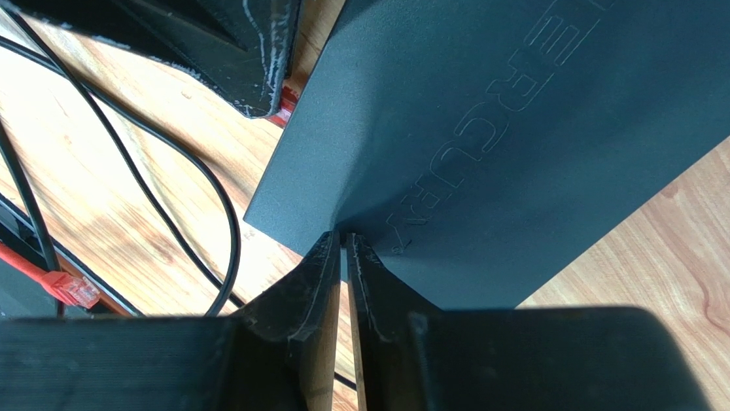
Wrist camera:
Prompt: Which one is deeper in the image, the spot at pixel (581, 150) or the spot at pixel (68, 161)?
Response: the spot at pixel (68, 161)

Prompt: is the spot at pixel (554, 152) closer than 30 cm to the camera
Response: yep

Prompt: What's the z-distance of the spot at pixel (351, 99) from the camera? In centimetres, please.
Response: 12.6 cm

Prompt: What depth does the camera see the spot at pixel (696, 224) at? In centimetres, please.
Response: 14.5 cm

